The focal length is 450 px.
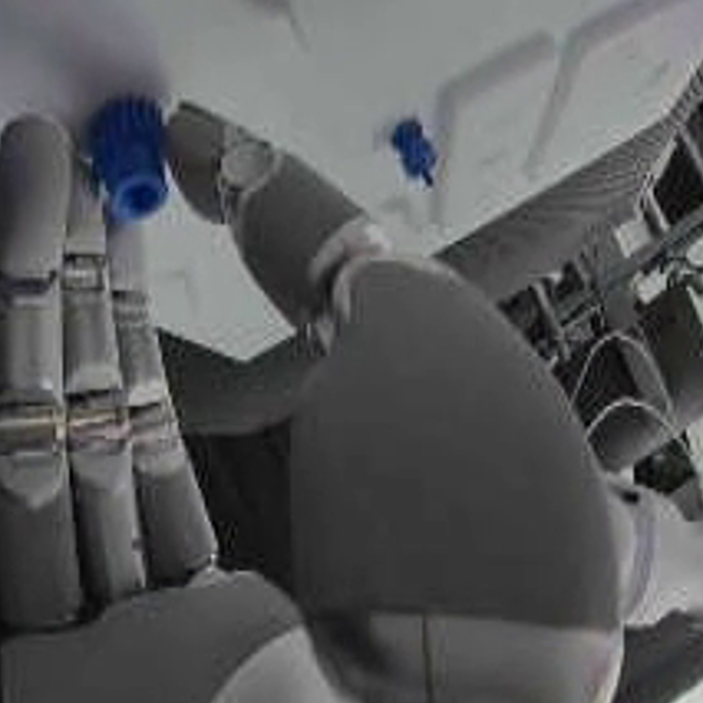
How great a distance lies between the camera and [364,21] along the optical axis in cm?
11.0

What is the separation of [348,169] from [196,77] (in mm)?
84

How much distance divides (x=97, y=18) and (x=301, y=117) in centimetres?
7.3

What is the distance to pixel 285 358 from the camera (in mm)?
396

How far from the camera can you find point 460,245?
0.344 metres

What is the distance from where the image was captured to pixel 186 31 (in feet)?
0.289

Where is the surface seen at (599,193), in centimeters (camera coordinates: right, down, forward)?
(24.9, -11.7, 40.8)

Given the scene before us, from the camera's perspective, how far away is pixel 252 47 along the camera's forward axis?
0.102m

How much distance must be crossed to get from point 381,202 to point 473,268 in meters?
0.233

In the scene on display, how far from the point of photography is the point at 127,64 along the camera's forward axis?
0.087 metres

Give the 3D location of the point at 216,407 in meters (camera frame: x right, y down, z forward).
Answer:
(-0.143, 0.049, 0.460)

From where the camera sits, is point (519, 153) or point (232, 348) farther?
point (232, 348)

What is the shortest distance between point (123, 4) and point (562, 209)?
0.404 meters

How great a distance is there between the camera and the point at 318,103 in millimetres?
134

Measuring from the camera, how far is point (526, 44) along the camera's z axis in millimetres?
154

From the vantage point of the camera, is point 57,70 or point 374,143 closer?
point 57,70

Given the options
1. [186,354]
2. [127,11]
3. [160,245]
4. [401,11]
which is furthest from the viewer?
[186,354]

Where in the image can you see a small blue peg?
(130,156)
